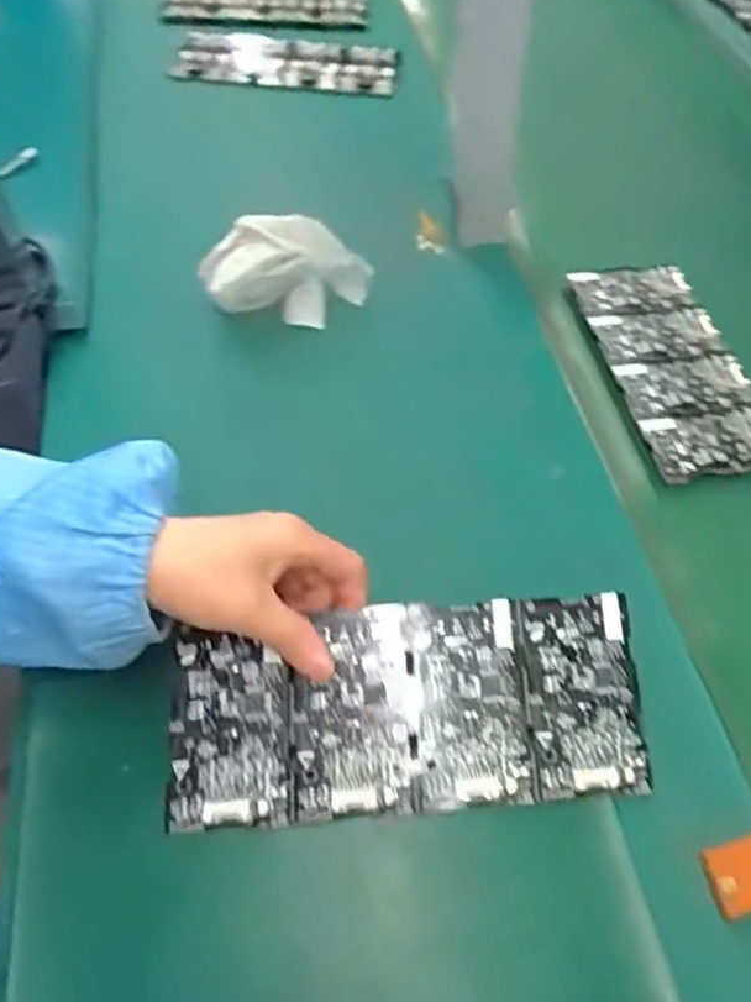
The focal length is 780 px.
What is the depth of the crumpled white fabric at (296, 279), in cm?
57.2
